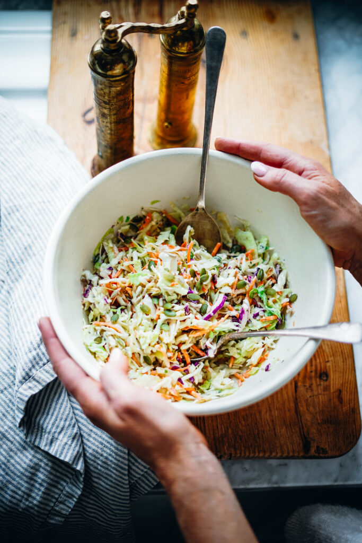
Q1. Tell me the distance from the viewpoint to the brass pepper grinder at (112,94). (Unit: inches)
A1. 24.1 inches.

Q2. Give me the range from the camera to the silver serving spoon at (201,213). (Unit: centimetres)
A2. 66.0 centimetres.

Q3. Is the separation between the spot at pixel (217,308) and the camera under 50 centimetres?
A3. No.

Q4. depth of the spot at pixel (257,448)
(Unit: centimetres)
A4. 66.5 centimetres.

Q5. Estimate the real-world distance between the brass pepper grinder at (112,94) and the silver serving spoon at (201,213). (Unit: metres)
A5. 0.158 metres.

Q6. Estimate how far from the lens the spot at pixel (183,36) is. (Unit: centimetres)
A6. 61.3 centimetres.

